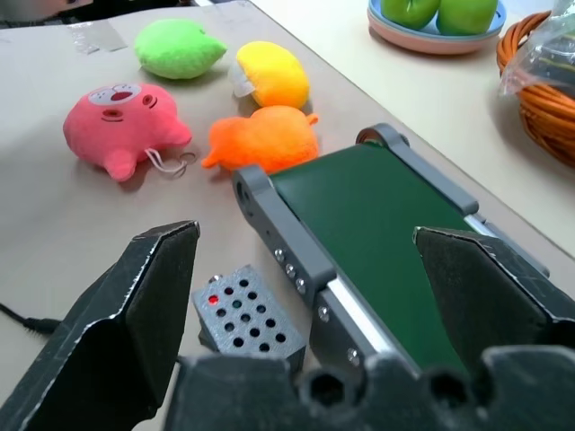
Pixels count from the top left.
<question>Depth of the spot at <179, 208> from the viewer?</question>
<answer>Depth: 0.280 m.</answer>
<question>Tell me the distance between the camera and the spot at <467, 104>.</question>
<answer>0.388 m from the camera.</answer>
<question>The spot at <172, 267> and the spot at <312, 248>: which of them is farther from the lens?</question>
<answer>The spot at <312, 248> is deeper.</answer>
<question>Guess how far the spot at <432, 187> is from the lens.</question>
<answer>I'd estimate 0.224 m.</answer>
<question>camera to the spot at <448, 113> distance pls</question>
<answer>0.374 m, roughly.</answer>
